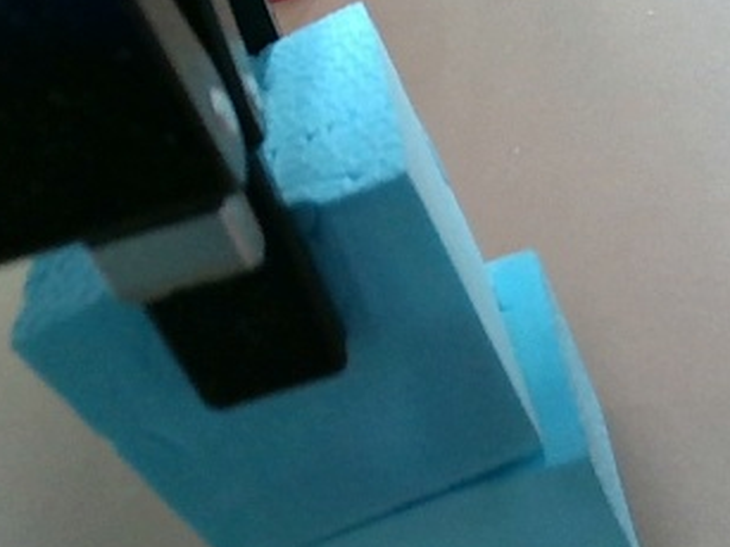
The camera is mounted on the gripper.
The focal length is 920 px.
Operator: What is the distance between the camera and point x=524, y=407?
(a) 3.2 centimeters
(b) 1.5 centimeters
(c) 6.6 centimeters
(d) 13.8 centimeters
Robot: d
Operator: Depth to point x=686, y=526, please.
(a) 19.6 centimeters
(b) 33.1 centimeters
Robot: a
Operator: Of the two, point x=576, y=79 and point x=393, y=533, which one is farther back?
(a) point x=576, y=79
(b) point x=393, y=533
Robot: a
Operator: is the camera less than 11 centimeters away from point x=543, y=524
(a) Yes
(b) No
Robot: b
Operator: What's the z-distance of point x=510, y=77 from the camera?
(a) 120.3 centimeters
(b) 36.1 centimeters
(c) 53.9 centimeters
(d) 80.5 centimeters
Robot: b
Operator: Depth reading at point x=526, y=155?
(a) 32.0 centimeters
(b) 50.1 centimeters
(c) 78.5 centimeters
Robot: a
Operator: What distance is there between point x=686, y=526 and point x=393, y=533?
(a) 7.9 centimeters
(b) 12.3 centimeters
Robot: a
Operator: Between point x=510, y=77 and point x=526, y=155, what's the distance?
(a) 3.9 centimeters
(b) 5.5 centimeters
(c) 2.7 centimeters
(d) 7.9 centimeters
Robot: b
